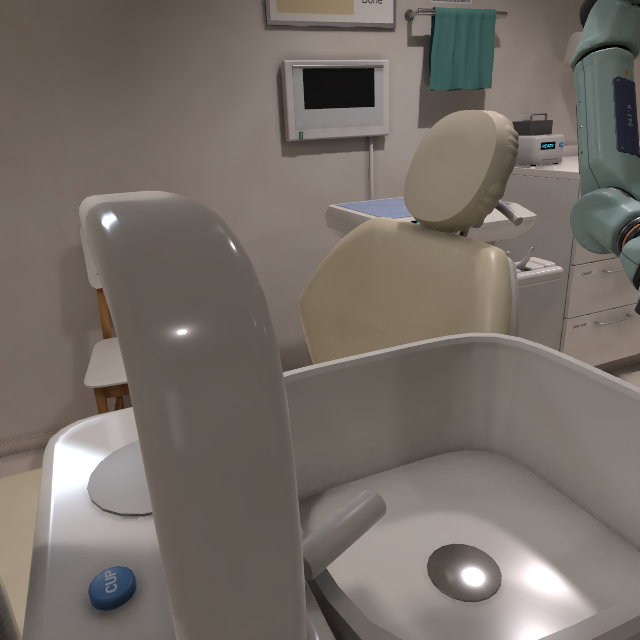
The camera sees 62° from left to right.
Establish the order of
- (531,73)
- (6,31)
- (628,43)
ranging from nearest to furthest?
1. (628,43)
2. (6,31)
3. (531,73)

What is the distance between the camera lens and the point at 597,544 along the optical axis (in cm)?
38.1

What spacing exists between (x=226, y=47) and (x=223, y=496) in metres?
2.028

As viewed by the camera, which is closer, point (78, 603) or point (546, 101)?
point (78, 603)

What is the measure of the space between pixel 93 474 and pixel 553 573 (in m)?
0.304

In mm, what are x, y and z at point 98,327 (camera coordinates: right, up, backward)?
(-830, -28, -1991)

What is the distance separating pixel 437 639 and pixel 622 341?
7.609ft

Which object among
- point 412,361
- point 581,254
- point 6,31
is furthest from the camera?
point 581,254

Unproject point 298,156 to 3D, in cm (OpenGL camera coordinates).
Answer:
(-8.5, 64.4, -209.4)

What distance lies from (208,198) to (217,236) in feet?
6.388

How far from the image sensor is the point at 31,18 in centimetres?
163.3

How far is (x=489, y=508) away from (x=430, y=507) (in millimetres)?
46

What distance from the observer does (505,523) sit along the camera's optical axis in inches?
16.05

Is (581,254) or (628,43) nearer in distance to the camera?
(628,43)

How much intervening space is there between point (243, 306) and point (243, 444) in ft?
0.118

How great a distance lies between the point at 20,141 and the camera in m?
1.718

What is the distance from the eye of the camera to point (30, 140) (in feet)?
5.668

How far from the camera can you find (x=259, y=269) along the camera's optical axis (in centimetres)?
217.3

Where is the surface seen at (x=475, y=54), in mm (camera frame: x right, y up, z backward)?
(629, 1074, -2150)

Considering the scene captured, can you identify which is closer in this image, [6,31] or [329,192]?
[6,31]

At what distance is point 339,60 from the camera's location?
6.578ft

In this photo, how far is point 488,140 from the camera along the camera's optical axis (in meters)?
0.815

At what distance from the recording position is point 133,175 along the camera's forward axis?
6.168 ft
